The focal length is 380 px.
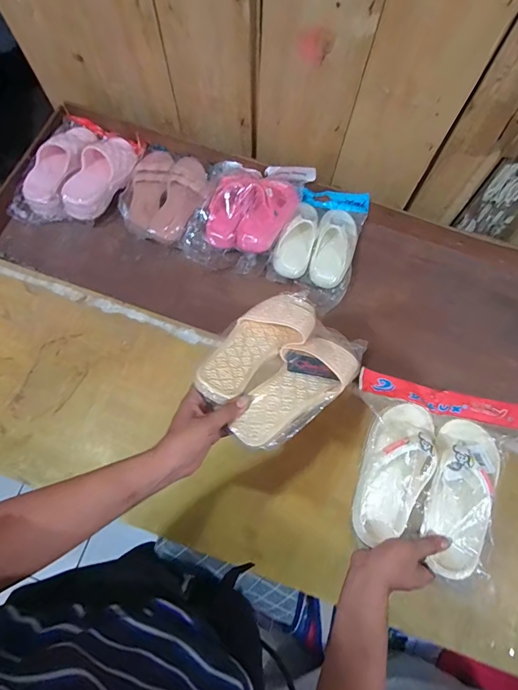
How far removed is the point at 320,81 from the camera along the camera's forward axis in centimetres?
73.1

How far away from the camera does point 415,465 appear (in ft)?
1.704

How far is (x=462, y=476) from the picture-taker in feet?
1.682

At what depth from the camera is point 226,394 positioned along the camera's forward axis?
1.588 ft

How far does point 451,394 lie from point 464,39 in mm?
572

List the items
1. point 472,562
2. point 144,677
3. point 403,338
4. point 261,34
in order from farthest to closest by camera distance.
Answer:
point 403,338 > point 261,34 > point 472,562 > point 144,677

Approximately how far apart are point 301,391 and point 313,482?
300 mm

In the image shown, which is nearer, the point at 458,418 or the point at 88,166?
the point at 458,418

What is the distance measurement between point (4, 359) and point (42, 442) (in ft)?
0.634

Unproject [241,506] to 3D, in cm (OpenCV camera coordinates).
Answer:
(-3.2, 30.3, 71.0)

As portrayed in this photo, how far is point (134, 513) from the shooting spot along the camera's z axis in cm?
71.0

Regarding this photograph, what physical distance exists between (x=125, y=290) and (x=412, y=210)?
28.66 inches

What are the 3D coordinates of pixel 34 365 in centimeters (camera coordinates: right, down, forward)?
(-45.1, 4.2, 77.6)

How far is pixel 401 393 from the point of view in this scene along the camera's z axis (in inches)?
23.02

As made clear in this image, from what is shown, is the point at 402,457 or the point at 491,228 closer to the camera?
the point at 402,457

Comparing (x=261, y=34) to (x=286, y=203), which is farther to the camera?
(x=286, y=203)

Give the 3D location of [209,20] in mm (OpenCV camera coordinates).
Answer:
(-92, -604, 707)

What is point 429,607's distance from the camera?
2.209 ft

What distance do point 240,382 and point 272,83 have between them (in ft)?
2.102

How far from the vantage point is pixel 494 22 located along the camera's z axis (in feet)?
1.866

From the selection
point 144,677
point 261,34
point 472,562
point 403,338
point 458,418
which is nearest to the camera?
point 144,677

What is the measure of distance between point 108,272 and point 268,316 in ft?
1.666

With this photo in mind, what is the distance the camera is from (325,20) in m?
0.635
